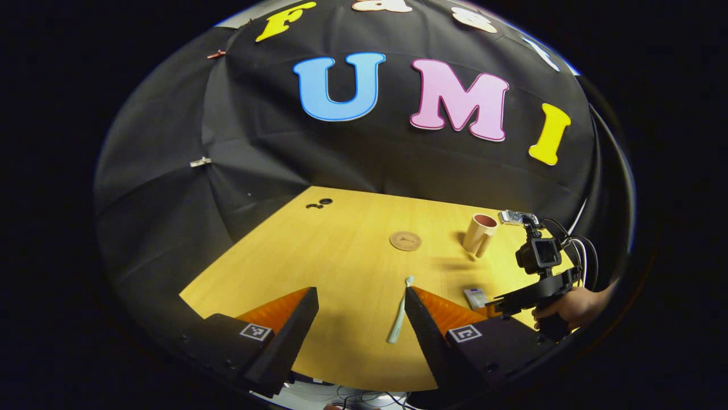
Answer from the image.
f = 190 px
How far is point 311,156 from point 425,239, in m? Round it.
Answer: I'd say 0.54 m.
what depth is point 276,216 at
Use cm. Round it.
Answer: Depth: 59 cm.
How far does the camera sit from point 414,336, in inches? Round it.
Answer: Maybe 9 in.
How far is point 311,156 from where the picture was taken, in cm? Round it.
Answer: The camera is 68 cm from point 311,156.
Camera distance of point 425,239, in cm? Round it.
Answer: Its depth is about 51 cm.
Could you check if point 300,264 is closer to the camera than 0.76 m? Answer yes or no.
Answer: yes
